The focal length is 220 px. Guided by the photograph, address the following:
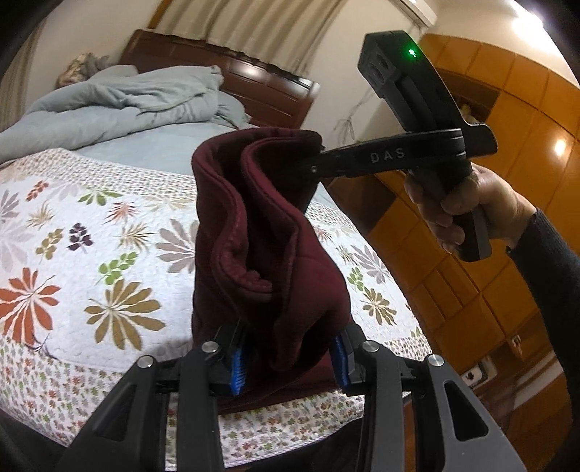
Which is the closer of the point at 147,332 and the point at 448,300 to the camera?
the point at 147,332

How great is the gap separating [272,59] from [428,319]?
2.422 meters

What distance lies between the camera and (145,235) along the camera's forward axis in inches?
16.93

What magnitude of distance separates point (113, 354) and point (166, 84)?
1281 millimetres

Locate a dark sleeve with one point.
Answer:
(551, 290)

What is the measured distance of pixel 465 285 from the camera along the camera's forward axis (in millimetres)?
1108

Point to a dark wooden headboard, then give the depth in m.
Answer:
(232, 76), 1.399 m

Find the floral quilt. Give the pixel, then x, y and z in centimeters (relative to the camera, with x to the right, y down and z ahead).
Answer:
(108, 232), at (-41.2, -3.1, 37.9)

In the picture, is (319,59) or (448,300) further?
(319,59)

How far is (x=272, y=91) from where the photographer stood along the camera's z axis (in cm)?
159.4

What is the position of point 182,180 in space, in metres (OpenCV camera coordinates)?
(-0.363, -0.223, 0.662)

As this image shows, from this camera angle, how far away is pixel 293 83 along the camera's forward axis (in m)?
1.594

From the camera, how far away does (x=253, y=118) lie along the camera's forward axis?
1.698 meters

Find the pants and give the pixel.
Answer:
[268,232]

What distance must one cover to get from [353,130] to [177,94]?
6.120ft

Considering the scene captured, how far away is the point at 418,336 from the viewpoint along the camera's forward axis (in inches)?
22.17

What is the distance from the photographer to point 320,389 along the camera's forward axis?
0.314m

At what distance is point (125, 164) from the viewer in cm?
57.8

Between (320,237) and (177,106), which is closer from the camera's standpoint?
(320,237)

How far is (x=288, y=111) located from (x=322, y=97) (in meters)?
0.405

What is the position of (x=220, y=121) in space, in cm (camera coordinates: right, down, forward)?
(-45.6, -82.9, 125.6)
